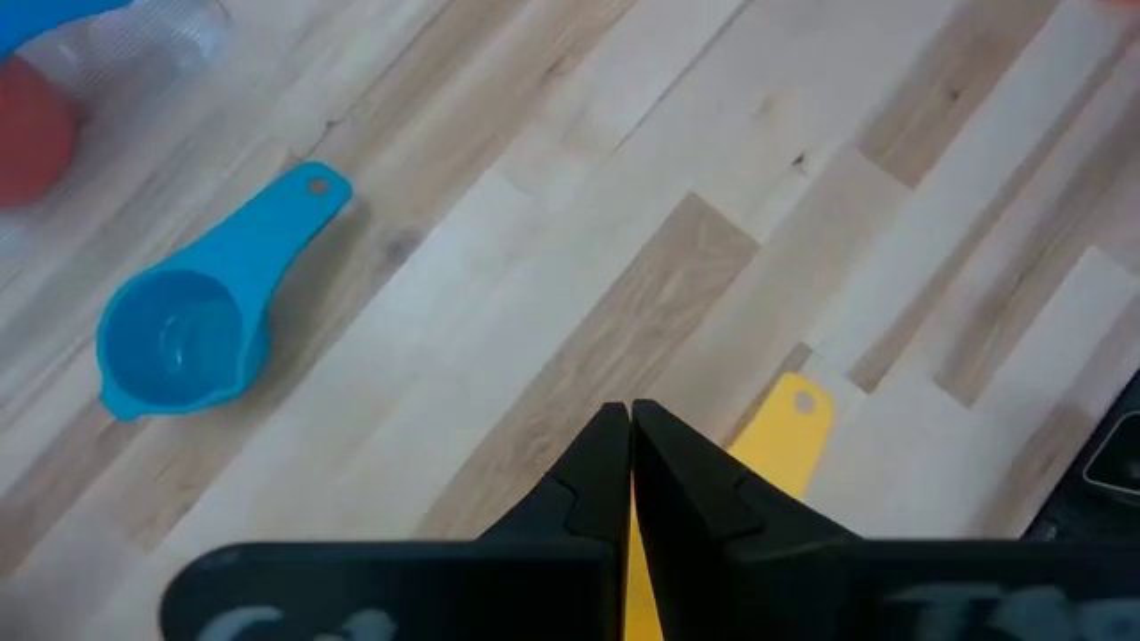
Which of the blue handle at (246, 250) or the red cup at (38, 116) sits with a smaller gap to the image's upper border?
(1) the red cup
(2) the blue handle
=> 1
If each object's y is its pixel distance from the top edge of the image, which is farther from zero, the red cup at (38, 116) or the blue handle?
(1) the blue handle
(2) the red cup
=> 1
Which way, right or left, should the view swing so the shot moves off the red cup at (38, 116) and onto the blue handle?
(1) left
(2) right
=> 2
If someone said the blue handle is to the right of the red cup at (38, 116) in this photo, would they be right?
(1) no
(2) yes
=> 2
